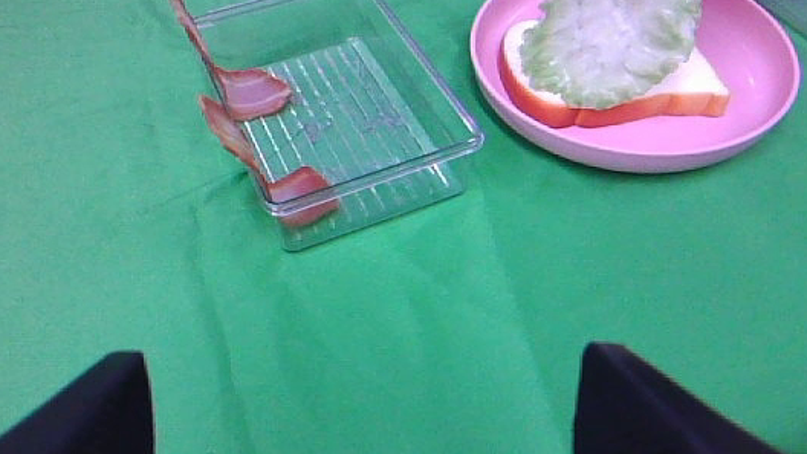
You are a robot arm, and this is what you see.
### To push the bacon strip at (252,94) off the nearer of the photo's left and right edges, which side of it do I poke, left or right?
Right.

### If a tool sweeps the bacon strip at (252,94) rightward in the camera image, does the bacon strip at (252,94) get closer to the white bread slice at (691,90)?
Yes.

